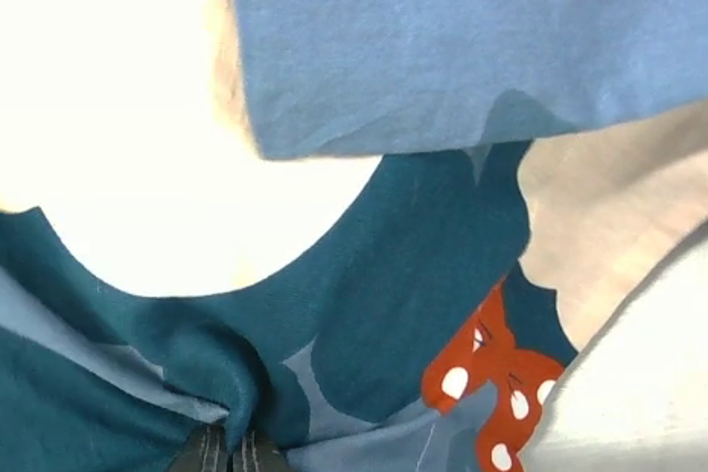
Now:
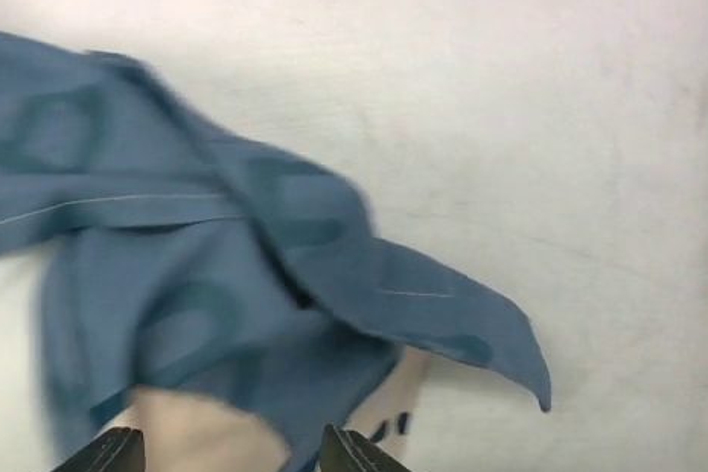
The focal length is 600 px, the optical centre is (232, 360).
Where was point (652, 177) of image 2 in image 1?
out of view
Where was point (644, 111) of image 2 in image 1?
out of view
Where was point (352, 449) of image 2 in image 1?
on the gripper
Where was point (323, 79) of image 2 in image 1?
out of view
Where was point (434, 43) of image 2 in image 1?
out of view
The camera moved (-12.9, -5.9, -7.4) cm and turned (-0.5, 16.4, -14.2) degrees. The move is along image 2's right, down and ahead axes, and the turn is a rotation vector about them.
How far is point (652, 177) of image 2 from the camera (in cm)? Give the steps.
Match in image 1: out of view, so can't triangulate
Depth: about 29.7 cm
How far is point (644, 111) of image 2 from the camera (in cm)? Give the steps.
Match in image 1: out of view, so can't triangulate
Depth: about 29.9 cm
